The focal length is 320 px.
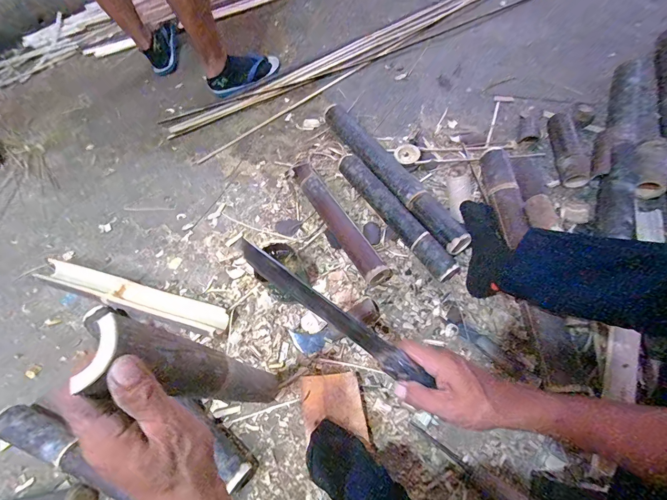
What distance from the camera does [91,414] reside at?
8.52 inches

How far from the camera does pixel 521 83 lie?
1.194m

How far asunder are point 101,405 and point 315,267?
23.26 inches

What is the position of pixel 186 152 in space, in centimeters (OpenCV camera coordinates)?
(-46.1, -30.6, 101.7)

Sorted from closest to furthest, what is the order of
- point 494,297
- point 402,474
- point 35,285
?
point 402,474
point 494,297
point 35,285

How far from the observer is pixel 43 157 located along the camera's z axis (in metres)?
1.041

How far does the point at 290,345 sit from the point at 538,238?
584 mm

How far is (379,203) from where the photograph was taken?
32.57 inches

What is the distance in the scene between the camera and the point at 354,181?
86.2 centimetres

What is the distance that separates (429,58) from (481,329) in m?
1.027

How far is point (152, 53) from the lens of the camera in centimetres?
118.0

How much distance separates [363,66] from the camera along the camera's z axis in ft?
3.751

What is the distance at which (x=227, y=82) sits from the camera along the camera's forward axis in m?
1.110

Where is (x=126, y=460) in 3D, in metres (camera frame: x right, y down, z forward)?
(-0.139, 0.141, 0.218)

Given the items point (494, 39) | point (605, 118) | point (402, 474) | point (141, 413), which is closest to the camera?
point (141, 413)

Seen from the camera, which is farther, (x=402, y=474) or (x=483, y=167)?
(x=483, y=167)

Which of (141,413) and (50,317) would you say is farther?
(50,317)

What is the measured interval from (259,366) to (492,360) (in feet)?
1.594

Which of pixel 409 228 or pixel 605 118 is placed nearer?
pixel 409 228

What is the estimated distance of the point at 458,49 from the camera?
121.2 centimetres

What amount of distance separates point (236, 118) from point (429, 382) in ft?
3.353

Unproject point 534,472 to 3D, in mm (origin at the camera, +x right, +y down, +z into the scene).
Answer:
(355, 394, 573)

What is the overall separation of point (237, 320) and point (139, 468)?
0.540m
